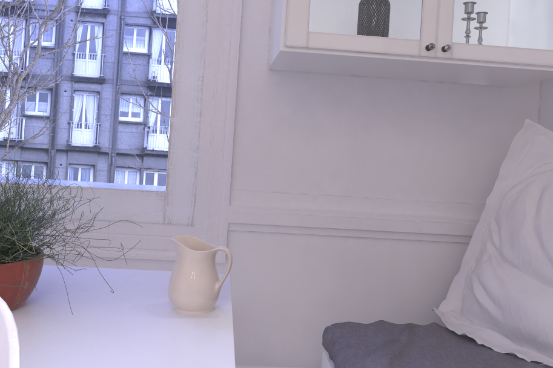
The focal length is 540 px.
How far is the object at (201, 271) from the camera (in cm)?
118.6
